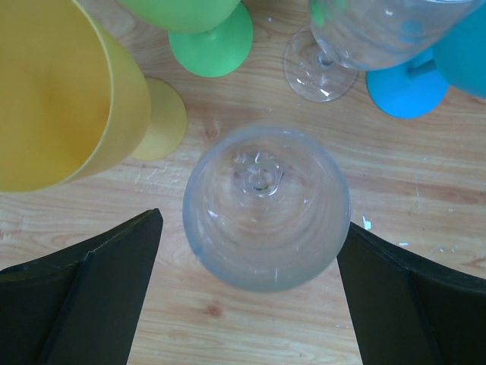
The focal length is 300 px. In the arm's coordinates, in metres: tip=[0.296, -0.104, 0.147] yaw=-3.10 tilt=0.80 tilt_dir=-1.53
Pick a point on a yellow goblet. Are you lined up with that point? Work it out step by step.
Yellow goblet: at (81, 109)
Going straight down, the gripper lands at: (248, 195)
Offset right in the picture ~ -0.110 m
Offset up in the picture ~ 0.063 m
Picture right, in the arm's axes = (cos(yaw), sin(yaw)) = (cos(-3.10), sin(-3.10)) = (-0.999, -0.042)
Picture up, in the arm's axes = (-sin(yaw), cos(yaw)) = (0.042, -0.999)
Move = offset right * picture right + offset up * picture up = -0.110 * (-0.999, -0.042) + 0.063 * (0.042, -0.999) = (0.113, -0.058) m
Goal = tip + move = (0.296, -0.104) + (0.113, -0.058) = (0.409, -0.162) m
Length of the move = sqrt(0.113**2 + (-0.058)**2) = 0.127 m
Lined up (within 0.02 m)? 0.127 >= 0.02, so no
